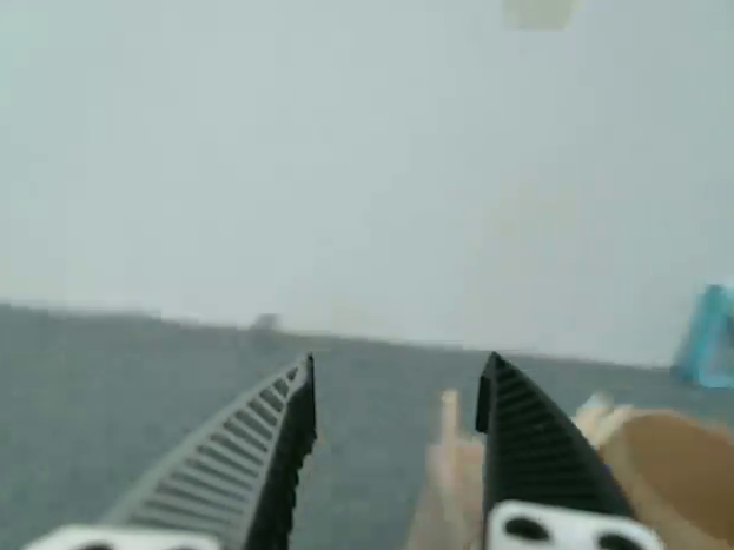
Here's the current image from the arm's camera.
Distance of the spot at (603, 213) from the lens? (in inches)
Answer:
19.6 inches
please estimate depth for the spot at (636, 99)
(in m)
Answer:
0.433 meters
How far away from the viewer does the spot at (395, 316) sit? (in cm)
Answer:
54.4 centimeters
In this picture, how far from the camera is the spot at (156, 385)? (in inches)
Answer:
14.4 inches
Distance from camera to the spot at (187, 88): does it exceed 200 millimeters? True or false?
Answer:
True
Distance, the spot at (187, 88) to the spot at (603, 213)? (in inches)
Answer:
14.8 inches
